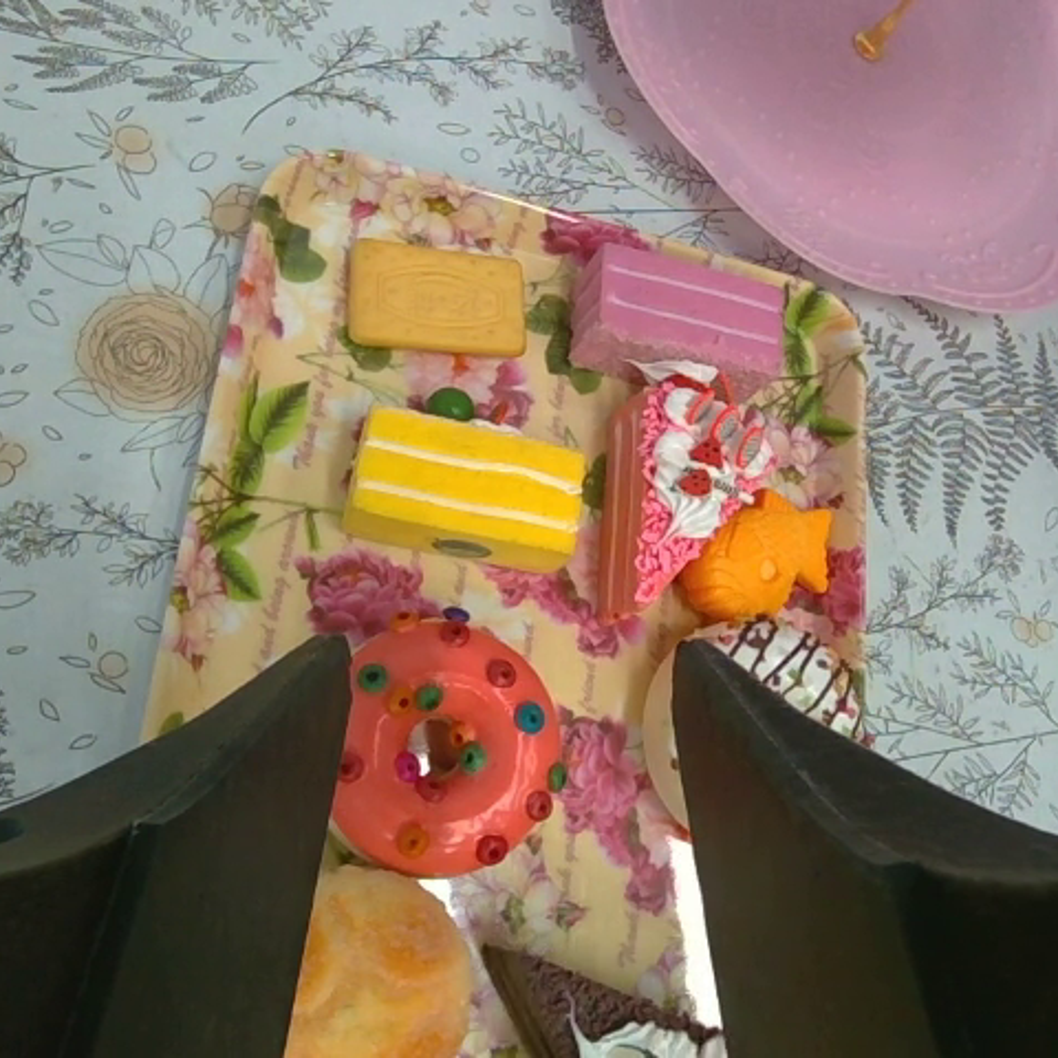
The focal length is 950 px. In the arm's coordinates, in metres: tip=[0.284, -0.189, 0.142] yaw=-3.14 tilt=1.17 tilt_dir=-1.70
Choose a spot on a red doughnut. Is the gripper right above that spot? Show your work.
Red doughnut: at (441, 821)
Where the gripper would land: (398, 713)
Error right in the picture: about 0.012 m
Error up in the picture: about -0.026 m
Picture right, in the arm's axes = (cos(yaw), sin(yaw)) = (cos(-3.14), sin(-3.14)) = (-1.000, -0.002)
Picture up, in the arm's axes = (-sin(yaw), cos(yaw)) = (0.002, -1.000)
Move = error right * picture right + error up * picture up = 0.012 * (-1.000, -0.002) + (-0.026) * (0.002, -1.000) = (-0.012, 0.026) m
New position = tip + move = (0.284, -0.189) + (-0.012, 0.026) = (0.272, -0.163) m
Length of the move = sqrt((-0.012)^2 + 0.026^2) = 0.029 m
Lined up (within 0.02 m)? 0.029 >= 0.02, so no
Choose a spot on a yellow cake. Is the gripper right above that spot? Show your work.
Yellow cake: at (466, 490)
Where the gripper would land: (398, 713)
Error right in the picture: about 0.016 m
Error up in the picture: about 0.062 m
Picture right, in the arm's axes = (cos(yaw), sin(yaw)) = (cos(-3.14), sin(-3.14)) = (-1.000, -0.002)
Picture up, in the arm's axes = (-sin(yaw), cos(yaw)) = (0.002, -1.000)
Move = error right * picture right + error up * picture up = 0.016 * (-1.000, -0.002) + 0.062 * (0.002, -1.000) = (-0.016, -0.062) m
New position = tip + move = (0.284, -0.189) + (-0.016, -0.062) = (0.268, -0.251) m
Length of the move = sqrt((-0.016)^2 + (-0.062)^2) = 0.064 m
Lined up (within 0.02 m)? 0.064 >= 0.02, so no
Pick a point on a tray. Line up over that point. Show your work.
Tray: at (278, 583)
Where the gripper would land: (398, 713)
Error right in the picture: about -0.030 m
Error up in the picture: about 0.039 m
Picture right, in the arm's axes = (cos(yaw), sin(yaw)) = (cos(-3.14), sin(-3.14)) = (-1.000, -0.002)
Picture up, in the arm's axes = (-sin(yaw), cos(yaw)) = (0.002, -1.000)
Move = error right * picture right + error up * picture up = -0.030 * (-1.000, -0.002) + 0.039 * (0.002, -1.000) = (0.030, -0.039) m
New position = tip + move = (0.284, -0.189) + (0.030, -0.039) = (0.314, -0.228) m
Length of the move = sqrt(0.030^2 + (-0.039)^2) = 0.049 m
Lined up to begin with (within 0.02 m)? 0.049 >= 0.02, so no
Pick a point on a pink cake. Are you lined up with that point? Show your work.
Pink cake: at (668, 309)
Where the gripper would land: (398, 713)
Error right in the picture: about 0.081 m
Error up in the picture: about 0.129 m
Picture right, in the arm's axes = (cos(yaw), sin(yaw)) = (cos(-3.14), sin(-3.14)) = (-1.000, -0.002)
Picture up, in the arm's axes = (-sin(yaw), cos(yaw)) = (0.002, -1.000)
Move = error right * picture right + error up * picture up = 0.081 * (-1.000, -0.002) + 0.129 * (0.002, -1.000) = (-0.081, -0.129) m
New position = tip + move = (0.284, -0.189) + (-0.081, -0.129) = (0.203, -0.318) m
Length of the move = sqrt((-0.081)^2 + (-0.129)^2) = 0.152 m
Lined up (within 0.02 m)? 0.152 >= 0.02, so no
